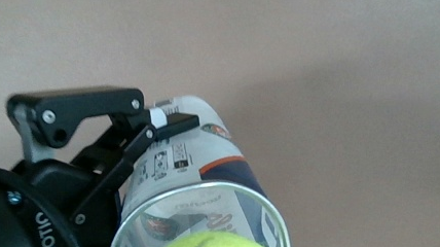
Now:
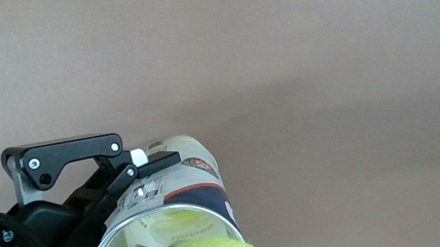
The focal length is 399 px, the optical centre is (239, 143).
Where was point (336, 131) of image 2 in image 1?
[374, 131]
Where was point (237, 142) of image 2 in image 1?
[266, 138]
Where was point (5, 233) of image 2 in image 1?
[11, 194]
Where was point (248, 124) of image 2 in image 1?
[279, 118]
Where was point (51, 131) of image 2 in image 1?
hidden
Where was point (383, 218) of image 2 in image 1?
[419, 230]
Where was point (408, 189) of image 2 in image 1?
out of view
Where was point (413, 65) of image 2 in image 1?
out of view
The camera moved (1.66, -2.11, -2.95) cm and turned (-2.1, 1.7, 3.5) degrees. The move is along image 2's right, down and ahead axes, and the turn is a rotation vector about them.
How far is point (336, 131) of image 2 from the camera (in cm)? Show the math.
Same point in image 1: (374, 131)
Lens distortion: small
Without the rotation = (374, 131) rotated by (2.1, -1.7, -3.5) degrees = (360, 109)
Parallax in x = 360 - 336 = 24 px
Pixels from centre = 360 - 239 = 121 px
Depth = (focal length * move right - pixels from centre * move ahead) / parallax = (399 * 1.66 - 121 * (-2.95)) / 24 = (662.34 - (-356.95)) / 24 = 1019.29 / 24 = 42.5 cm
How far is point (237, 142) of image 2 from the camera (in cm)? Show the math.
Same point in image 1: (266, 138)
Lens distortion: small
Without the rotation = (266, 138) rotated by (2.1, -1.7, -3.5) degrees = (253, 122)
Parallax in y = 122 - 142 = -20 px
Pixels from centre = 122 - 143 = -21 px
Depth = (focal length * move down - pixels from centre * move ahead) / parallax = (399 * (-2.11) - (-21) * (-2.95)) / (-20) = (-841.89 - 61.95) / (-20) = -903.84 / (-20) = 45.2 cm
